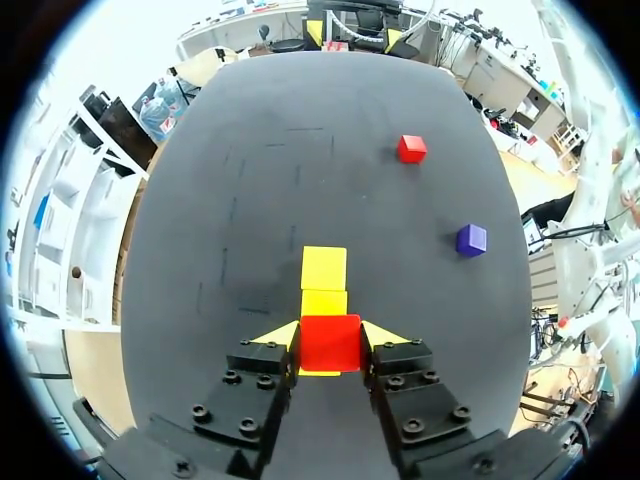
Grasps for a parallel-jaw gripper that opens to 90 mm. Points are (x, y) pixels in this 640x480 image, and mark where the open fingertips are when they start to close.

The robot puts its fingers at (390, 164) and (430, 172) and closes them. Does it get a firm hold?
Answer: No

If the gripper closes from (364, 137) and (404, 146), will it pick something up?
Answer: No

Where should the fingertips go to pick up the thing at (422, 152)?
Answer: [[386, 139], [433, 165]]

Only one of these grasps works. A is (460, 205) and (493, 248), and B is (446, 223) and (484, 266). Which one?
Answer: B

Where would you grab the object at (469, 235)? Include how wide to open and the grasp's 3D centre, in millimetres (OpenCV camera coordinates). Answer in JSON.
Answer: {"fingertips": [[462, 267], [471, 220]], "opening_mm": 72, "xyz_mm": [183, -2, 236]}

